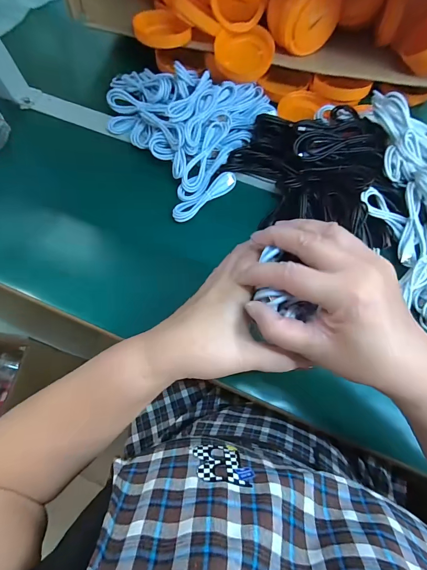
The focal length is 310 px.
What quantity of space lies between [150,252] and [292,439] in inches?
14.03

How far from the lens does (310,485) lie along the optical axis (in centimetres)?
23.9

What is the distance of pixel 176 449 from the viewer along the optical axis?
0.255m

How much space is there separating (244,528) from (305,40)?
2.106 feet

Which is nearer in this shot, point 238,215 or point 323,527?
point 323,527

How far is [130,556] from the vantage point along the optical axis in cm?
16.8

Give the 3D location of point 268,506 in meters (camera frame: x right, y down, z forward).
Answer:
(0.037, 0.151, 0.208)

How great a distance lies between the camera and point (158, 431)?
1.641ft

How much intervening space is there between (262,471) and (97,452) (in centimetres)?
15.1

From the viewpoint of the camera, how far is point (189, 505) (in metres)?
0.203

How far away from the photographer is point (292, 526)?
0.209 m

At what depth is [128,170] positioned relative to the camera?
19.72 inches

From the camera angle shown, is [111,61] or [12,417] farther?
[111,61]

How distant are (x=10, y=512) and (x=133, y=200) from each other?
1.368 ft

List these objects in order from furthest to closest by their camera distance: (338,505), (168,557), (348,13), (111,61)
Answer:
(111,61) > (348,13) > (338,505) > (168,557)

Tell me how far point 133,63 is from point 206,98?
32.8 cm

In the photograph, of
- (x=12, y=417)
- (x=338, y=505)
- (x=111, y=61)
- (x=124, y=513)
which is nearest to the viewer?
(x=124, y=513)

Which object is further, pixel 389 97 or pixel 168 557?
pixel 389 97

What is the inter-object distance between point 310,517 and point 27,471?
0.228m

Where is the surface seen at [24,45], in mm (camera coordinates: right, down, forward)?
(-408, -518, 660)

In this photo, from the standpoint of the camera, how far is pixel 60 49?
2.196 feet

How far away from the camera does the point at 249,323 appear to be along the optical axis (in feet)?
0.793

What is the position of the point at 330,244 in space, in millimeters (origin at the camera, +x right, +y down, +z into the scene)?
(83, -29, 215)
